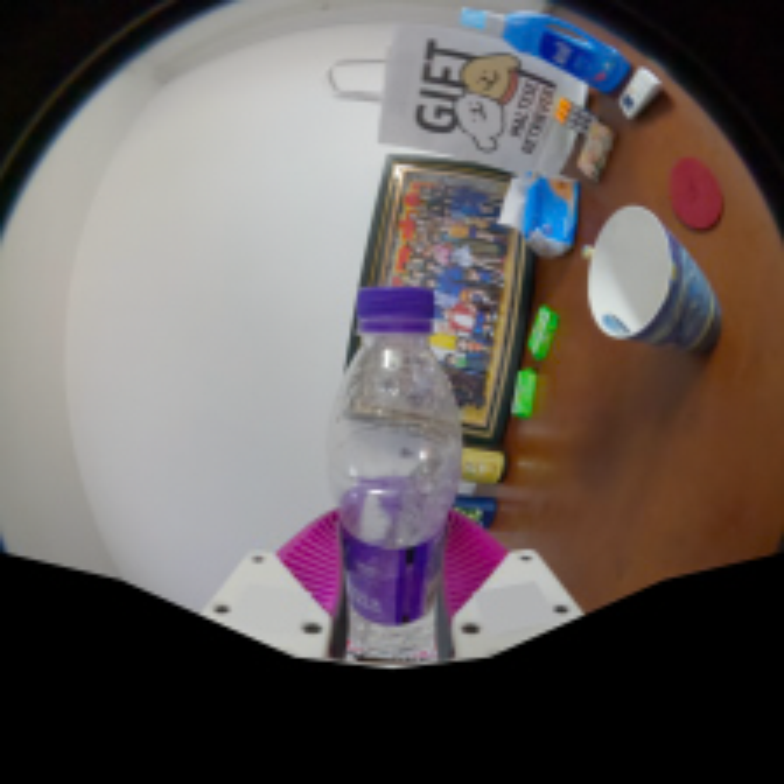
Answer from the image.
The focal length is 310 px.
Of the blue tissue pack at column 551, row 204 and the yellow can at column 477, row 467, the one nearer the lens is the blue tissue pack.
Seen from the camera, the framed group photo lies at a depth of 56.9 cm.
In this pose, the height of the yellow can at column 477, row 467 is 8.8 cm.
